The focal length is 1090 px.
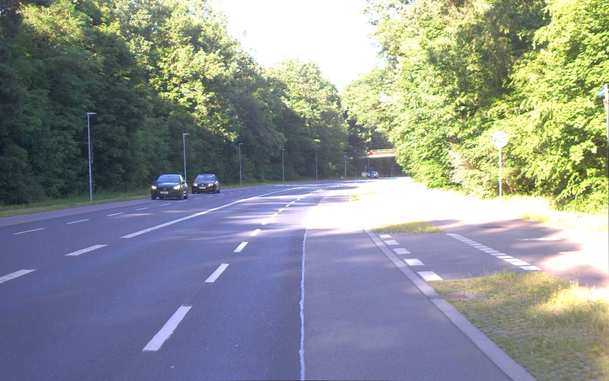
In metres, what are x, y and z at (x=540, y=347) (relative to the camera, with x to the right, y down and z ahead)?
(2.11, 1.42, 9.66)

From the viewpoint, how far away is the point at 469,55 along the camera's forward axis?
54.3 metres

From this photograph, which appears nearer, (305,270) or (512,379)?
(512,379)

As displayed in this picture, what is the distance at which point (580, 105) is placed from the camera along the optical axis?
99.2 ft

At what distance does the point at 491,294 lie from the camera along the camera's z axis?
13920mm

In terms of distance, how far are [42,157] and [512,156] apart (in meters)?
27.5

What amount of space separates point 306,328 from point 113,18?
6708cm

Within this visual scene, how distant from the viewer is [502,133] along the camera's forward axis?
4222cm

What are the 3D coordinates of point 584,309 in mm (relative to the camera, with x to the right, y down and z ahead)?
(3066, 1323, 11839)

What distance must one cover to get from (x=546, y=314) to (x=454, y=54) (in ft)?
134

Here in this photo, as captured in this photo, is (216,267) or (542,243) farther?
(542,243)

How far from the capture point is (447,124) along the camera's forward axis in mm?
55468

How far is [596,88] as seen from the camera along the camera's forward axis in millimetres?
32403

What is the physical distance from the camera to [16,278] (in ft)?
50.8

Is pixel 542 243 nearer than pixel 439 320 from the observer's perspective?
No

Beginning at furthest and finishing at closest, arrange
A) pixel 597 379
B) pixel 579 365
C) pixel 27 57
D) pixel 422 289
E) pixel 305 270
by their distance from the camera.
1. pixel 27 57
2. pixel 305 270
3. pixel 422 289
4. pixel 579 365
5. pixel 597 379

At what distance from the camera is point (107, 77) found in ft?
243

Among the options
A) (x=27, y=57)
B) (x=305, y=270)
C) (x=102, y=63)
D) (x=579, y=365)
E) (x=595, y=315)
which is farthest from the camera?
(x=102, y=63)

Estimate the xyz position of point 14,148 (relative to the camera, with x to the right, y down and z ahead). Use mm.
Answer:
(-16367, -2135, 61855)

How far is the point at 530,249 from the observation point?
20.7 metres

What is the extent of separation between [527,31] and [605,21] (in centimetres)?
1943

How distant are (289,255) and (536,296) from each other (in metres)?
7.45

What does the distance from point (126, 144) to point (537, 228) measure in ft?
171
